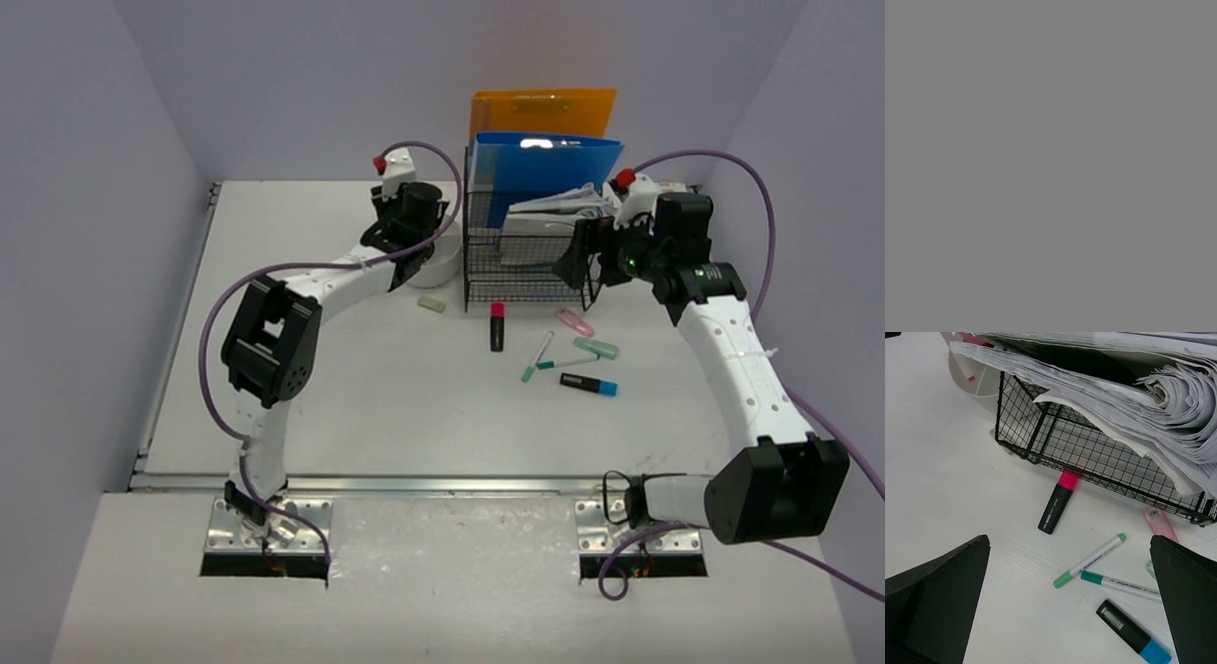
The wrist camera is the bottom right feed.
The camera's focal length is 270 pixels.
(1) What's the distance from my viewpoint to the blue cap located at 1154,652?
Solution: About 322 mm.
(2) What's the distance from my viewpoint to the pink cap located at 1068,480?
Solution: About 397 mm.
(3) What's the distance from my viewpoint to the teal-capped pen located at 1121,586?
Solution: About 354 mm.
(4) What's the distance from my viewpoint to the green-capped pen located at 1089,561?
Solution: About 374 mm.
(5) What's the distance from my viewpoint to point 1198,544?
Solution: About 336 mm.
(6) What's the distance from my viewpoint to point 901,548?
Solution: About 503 mm.
